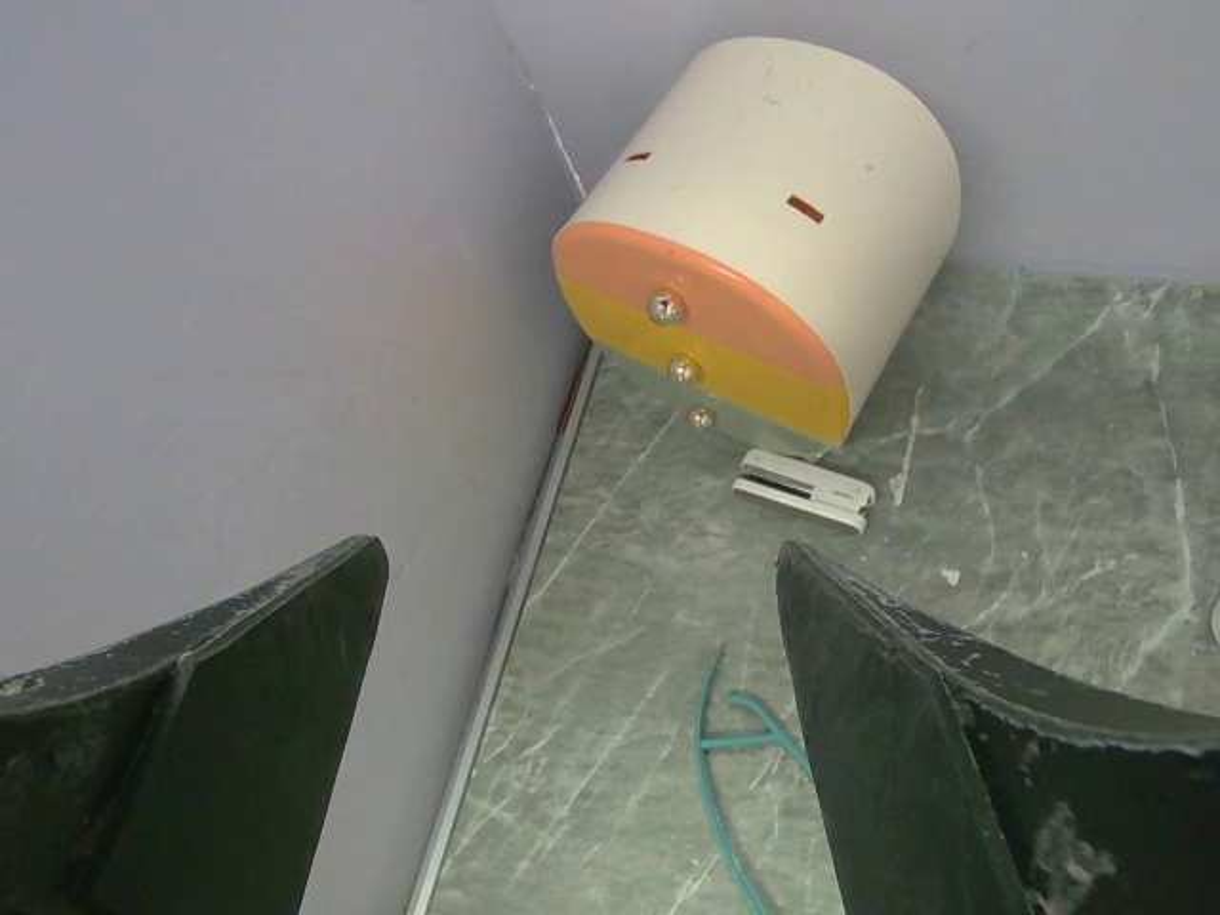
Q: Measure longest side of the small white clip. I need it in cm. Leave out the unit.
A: 10.2
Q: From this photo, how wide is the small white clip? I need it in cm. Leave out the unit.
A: 3.9
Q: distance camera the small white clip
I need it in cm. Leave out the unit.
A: 58.8
